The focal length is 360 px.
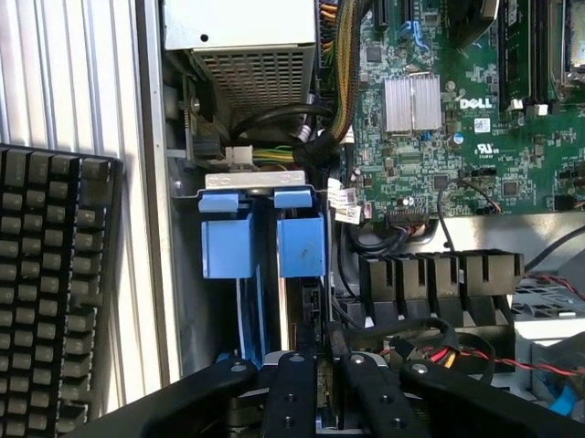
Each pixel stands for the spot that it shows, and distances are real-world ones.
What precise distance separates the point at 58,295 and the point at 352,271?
24.6cm

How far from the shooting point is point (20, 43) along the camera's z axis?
0.314 m

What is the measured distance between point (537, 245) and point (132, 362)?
0.383 m

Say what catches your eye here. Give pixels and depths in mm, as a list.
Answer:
- blue drive carriers (300, 247): 162 mm

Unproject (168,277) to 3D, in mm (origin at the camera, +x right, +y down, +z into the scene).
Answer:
(-51, 23, 149)

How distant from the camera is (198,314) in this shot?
0.197 metres

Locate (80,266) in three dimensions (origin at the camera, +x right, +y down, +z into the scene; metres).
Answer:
(-0.170, 0.035, 0.288)

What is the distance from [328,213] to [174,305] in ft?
0.254

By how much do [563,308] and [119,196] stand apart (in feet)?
1.148

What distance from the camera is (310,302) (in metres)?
0.171

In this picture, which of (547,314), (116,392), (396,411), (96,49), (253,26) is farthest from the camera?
(116,392)

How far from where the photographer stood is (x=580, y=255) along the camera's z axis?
0.839 feet

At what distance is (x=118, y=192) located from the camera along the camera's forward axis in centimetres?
31.0

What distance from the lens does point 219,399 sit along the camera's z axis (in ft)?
0.304

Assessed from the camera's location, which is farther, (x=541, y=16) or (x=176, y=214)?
(x=541, y=16)

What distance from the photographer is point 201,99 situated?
0.186m

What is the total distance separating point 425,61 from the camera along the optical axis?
0.292m

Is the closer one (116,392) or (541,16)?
(541,16)
